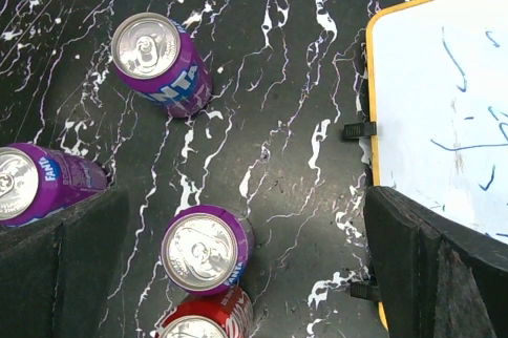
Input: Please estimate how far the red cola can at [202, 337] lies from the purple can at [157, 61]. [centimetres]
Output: 20.2 centimetres
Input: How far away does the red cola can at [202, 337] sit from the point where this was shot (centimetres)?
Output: 28.1 centimetres
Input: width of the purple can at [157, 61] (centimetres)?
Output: 6.0 centimetres
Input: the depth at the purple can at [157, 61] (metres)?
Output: 0.315 metres
